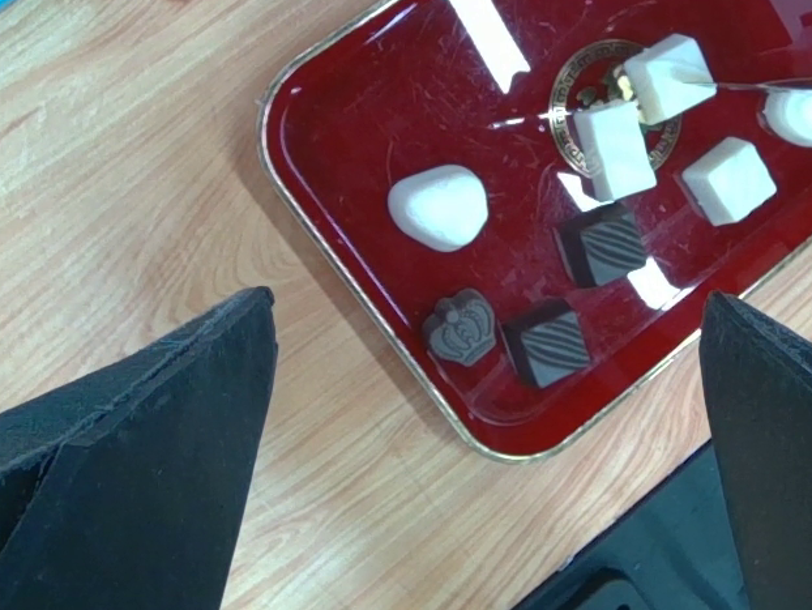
gripper opening for the chocolate at pixel (603,250): 3.0 centimetres
the red tray depth value: 30.6 centimetres
Euclidean the chocolate at pixel (603,250)–the red tray at pixel (435,86): 8.5 centimetres
the chocolate at pixel (603,250) distance to camera: 31.1 centimetres
